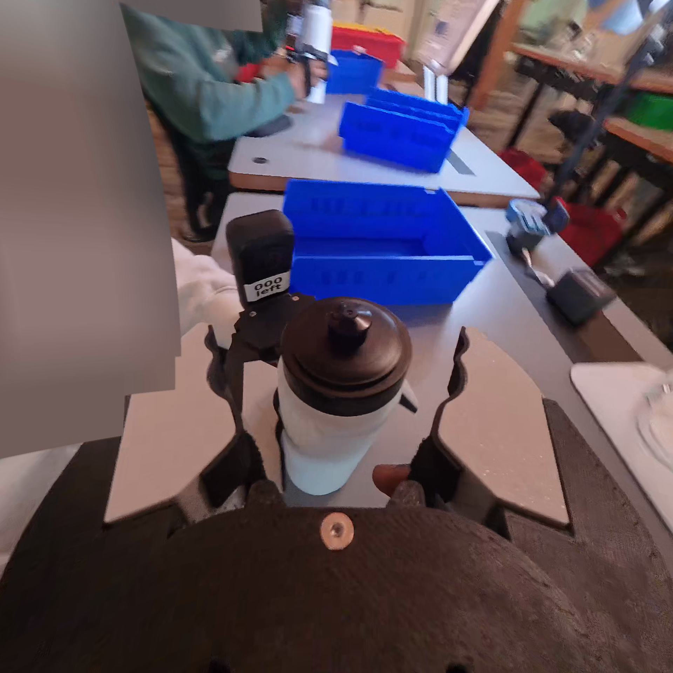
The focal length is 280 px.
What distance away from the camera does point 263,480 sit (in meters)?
0.06

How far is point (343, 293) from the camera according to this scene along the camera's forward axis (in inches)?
16.54

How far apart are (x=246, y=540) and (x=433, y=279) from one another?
41.6 cm

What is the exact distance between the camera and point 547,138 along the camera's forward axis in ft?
10.33

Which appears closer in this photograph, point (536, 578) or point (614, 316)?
point (536, 578)

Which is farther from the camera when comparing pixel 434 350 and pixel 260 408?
pixel 434 350

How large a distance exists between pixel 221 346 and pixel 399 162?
0.69 m

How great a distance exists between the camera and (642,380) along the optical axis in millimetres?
415

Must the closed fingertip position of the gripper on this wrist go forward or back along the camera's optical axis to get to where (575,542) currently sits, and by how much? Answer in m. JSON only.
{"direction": "back", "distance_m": 0.092}

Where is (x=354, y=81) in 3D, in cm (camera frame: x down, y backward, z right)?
(-99.9, -110.8, 7.1)

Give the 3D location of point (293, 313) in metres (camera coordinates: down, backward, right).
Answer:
(-0.020, -0.245, -0.037)

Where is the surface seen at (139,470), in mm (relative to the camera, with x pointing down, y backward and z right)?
(30, -63, -44)

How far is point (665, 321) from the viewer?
1.58 meters

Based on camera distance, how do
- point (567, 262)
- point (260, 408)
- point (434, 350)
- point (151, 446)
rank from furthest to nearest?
point (567, 262)
point (434, 350)
point (260, 408)
point (151, 446)

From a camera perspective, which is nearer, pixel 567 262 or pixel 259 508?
pixel 259 508

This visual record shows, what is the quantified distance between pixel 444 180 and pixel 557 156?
123.18 inches

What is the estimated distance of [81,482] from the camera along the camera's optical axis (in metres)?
0.06

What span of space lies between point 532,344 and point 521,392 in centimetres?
43.5

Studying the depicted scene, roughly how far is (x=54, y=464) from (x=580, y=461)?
31.0 centimetres

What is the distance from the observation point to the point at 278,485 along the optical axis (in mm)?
168

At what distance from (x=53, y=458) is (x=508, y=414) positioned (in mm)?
295

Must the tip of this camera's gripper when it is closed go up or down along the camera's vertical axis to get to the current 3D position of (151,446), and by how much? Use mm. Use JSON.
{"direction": "down", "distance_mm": 35}

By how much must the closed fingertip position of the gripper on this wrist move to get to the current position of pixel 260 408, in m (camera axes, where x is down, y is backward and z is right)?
(0.057, -0.047, -0.050)

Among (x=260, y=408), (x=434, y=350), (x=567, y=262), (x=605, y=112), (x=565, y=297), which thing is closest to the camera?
(x=260, y=408)

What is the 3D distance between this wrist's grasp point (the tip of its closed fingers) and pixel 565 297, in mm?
524

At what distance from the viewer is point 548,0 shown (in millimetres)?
4048

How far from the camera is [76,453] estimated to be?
0.07m
